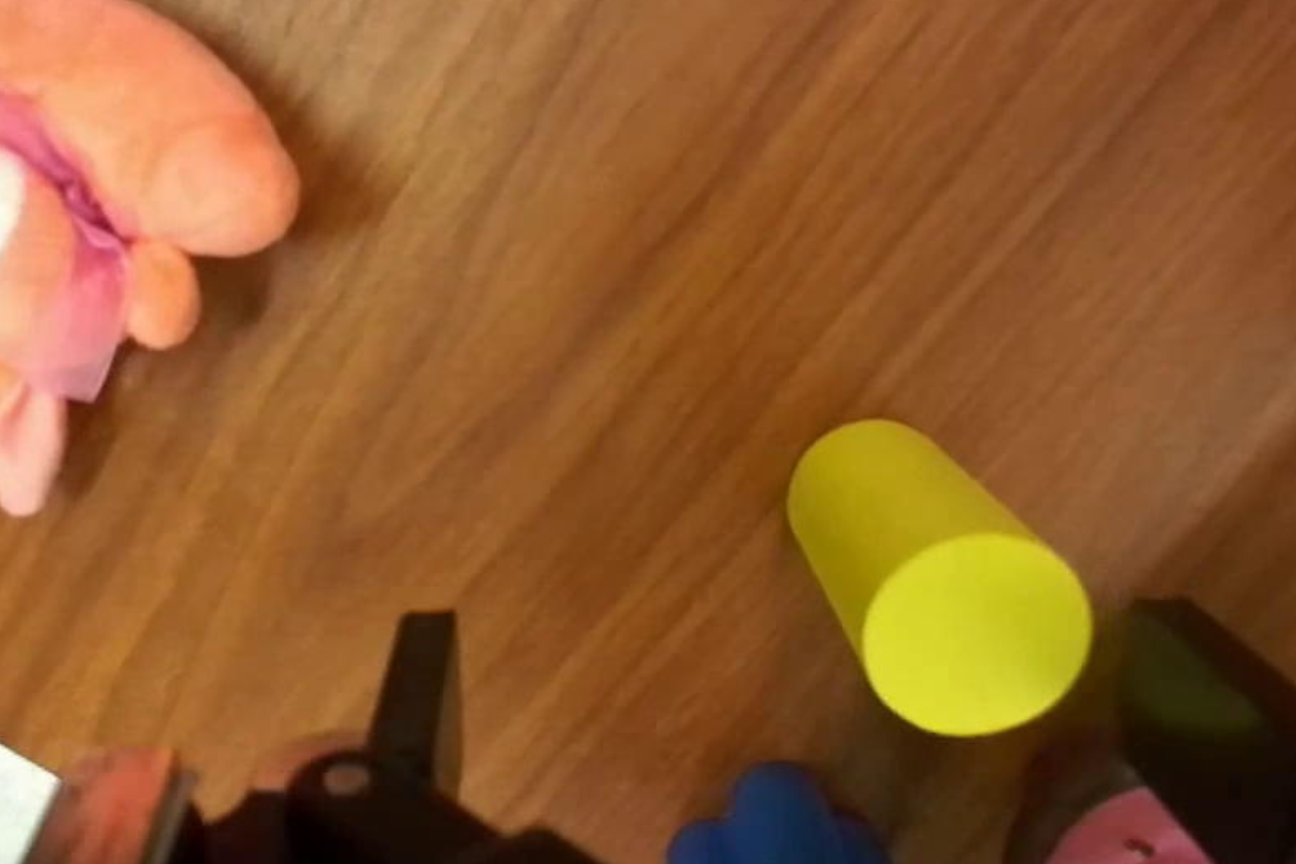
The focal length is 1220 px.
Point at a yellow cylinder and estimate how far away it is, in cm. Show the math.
Pixel: (956, 597)
Edge pixels: (858, 655), (999, 503)
Size in pixels = √((999 − 858)² + (655 − 503)²) = 207 px
Physical size ≈ 2.8 cm
Depth = focal length × physical size ÷ size in pixels = 1220 × 2.8 ÷ 207 = 16.5 cm
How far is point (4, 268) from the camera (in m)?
0.178
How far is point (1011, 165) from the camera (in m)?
0.201
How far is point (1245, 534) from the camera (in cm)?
22.1
